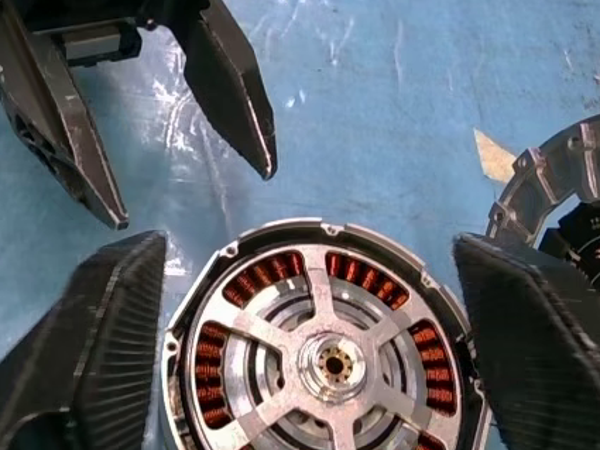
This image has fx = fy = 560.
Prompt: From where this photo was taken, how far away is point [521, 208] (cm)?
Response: roughly 15.3 centimetres

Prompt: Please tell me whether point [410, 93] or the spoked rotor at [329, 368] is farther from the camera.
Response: point [410, 93]

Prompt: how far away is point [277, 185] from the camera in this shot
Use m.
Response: roughly 0.224 metres

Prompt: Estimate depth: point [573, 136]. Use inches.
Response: roughly 5.3 inches

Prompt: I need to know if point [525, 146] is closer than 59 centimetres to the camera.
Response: yes

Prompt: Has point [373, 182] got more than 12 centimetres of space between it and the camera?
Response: yes

